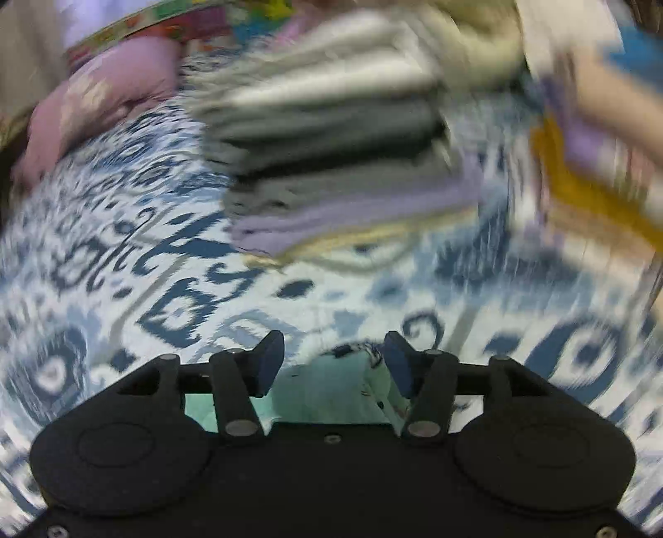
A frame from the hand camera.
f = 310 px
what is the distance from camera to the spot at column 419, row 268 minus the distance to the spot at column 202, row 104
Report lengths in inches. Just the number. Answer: 3.2
